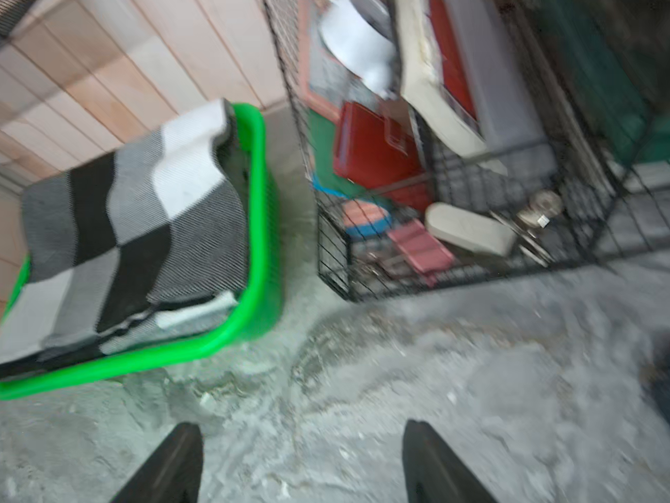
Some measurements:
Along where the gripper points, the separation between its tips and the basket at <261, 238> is 21.5 centimeters.
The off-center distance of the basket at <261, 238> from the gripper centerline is 4.6 centimeters left.
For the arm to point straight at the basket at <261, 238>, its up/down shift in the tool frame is 4.6 centimeters down.
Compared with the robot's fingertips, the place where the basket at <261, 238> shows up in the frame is higher.
